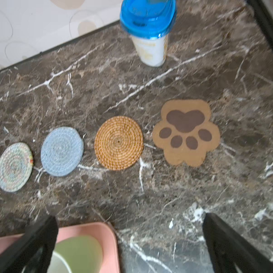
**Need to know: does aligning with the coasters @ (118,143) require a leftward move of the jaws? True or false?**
true

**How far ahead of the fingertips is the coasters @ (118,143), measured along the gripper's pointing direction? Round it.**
approx. 21 cm

